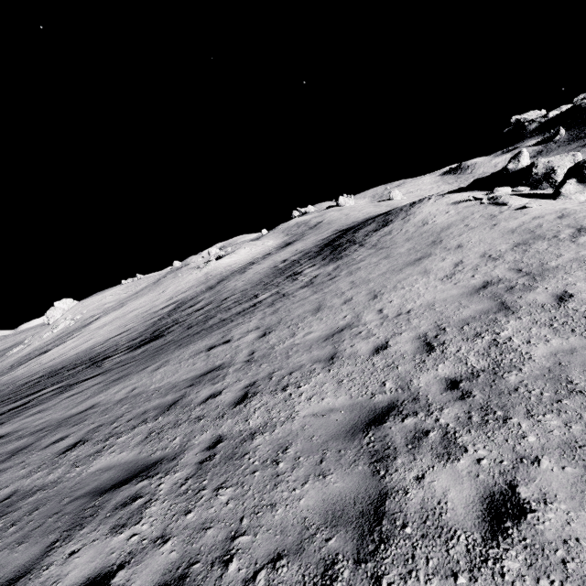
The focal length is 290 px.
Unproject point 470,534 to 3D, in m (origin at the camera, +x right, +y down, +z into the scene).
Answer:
(1.53, 2.09, 2.54)

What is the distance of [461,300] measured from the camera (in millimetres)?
7855

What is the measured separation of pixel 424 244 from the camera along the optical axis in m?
14.1

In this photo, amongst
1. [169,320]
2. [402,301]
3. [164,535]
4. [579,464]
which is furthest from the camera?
[169,320]

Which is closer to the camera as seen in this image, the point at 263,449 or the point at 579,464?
the point at 579,464

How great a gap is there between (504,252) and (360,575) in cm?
1086

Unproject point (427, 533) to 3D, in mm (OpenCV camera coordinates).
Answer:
(1203, 2155, 2627)

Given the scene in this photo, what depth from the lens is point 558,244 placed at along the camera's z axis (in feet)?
30.5

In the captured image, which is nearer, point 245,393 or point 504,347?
point 504,347

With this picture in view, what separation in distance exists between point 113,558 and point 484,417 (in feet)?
15.6

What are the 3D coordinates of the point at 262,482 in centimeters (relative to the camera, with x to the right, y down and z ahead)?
(-40, 247, 381)

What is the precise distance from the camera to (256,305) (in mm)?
15594

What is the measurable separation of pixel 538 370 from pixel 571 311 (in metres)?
2.31

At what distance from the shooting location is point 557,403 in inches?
148

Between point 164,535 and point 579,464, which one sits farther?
point 164,535

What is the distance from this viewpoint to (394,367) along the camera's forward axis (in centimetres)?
581

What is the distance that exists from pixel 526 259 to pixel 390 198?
204 ft

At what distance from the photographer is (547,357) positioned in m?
4.81

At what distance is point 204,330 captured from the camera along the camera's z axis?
1483 cm

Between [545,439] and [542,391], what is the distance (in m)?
1.04

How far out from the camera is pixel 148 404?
25.5ft

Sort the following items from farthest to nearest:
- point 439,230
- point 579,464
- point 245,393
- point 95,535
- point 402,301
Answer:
point 439,230 > point 402,301 > point 245,393 > point 95,535 > point 579,464

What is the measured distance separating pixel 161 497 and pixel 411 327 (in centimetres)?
607
